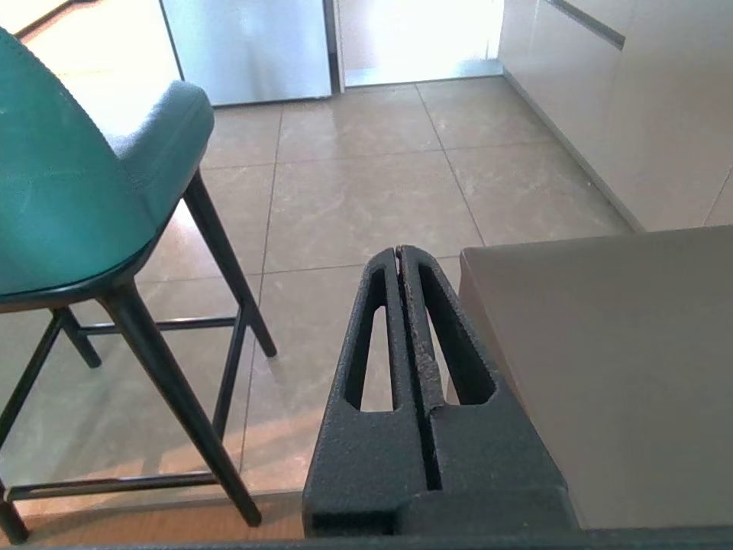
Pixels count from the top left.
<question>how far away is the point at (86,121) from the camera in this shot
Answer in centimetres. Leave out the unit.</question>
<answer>39.6</answer>
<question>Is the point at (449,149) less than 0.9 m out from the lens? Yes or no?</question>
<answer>No.</answer>
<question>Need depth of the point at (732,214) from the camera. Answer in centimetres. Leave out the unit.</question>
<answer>92.0</answer>
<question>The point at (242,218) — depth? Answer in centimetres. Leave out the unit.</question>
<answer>152.1</answer>
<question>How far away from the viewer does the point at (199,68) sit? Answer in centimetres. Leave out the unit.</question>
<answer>204.6</answer>
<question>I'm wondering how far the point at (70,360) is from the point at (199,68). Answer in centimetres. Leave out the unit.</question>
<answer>141.6</answer>
